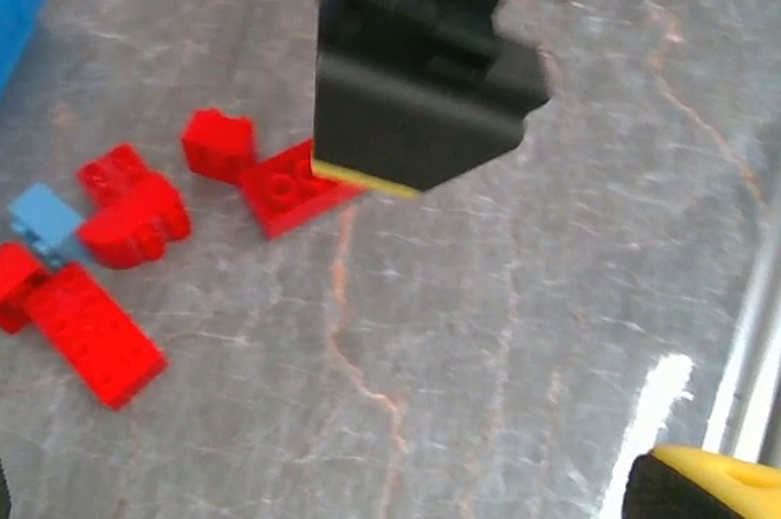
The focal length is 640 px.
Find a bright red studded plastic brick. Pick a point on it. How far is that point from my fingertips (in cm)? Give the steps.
Where the fingertips would meet: pixel (315, 474), depth ≈ 9.4 cm
Bright red studded plastic brick: pixel (74, 312), depth ≈ 28.5 cm
Forward = object depth − fingertip depth = 28.5 − 9.4 = 19.1 cm
Right of the fingertips ≈ -10.5 cm
Down from the fingertips ≈ -0.1 cm
Straight-line distance = √(forward² + right² + down²) = √(19.1² + (-10.5)² + (-0.1)²) = 21.8 cm
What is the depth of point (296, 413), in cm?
28.6
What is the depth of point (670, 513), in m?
0.083
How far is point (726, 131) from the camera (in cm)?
35.2
